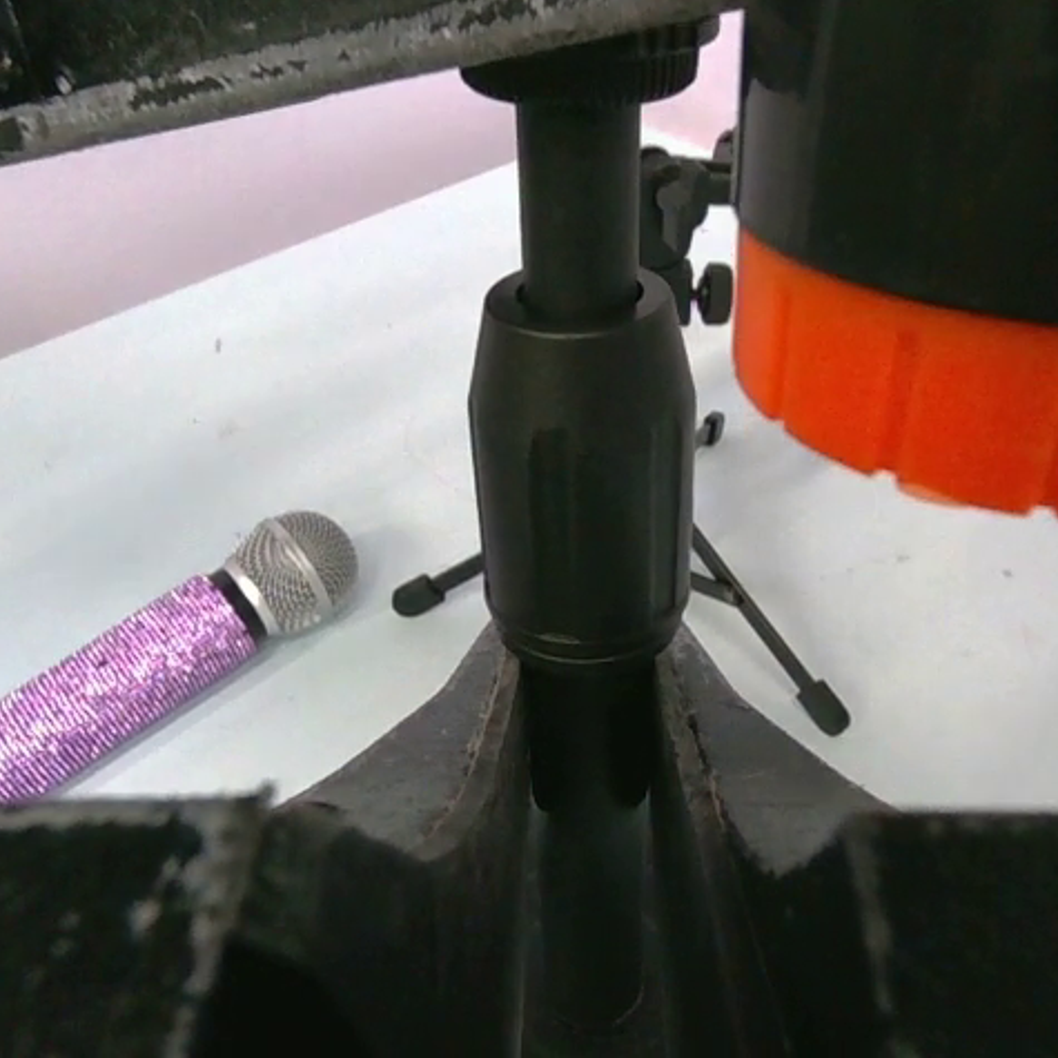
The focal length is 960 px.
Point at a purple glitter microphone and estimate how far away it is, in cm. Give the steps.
Pixel: (159, 658)
Edge pixels: (85, 646), (141, 731)
Size in pixels = √((141 - 85)² + (731 - 646)²) = 102 px
Actual size ≈ 4.0 cm
Depth = focal length · actual size / size in pixels = 960 · 4.0 / 102 = 37.6 cm
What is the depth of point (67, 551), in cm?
46.7
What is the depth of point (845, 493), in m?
0.480
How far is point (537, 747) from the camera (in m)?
0.118
